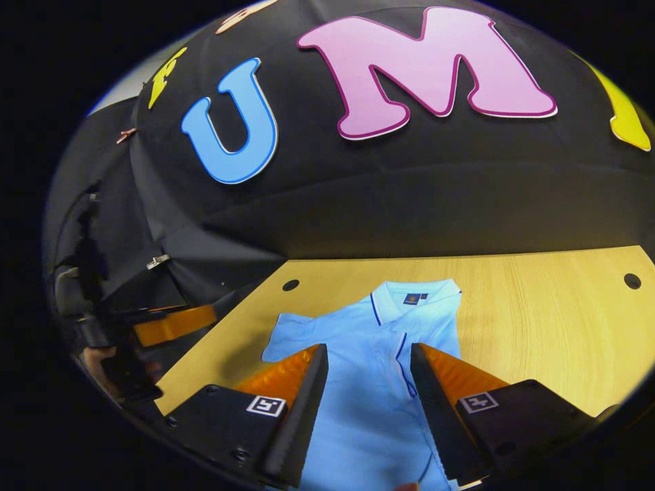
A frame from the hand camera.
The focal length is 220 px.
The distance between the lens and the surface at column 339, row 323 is 40 centimeters.
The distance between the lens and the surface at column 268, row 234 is 61 centimeters.
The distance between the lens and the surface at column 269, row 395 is 8 centimeters.
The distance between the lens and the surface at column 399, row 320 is 34 centimeters.
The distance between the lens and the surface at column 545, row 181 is 20 centimeters.
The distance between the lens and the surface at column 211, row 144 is 42 centimeters.
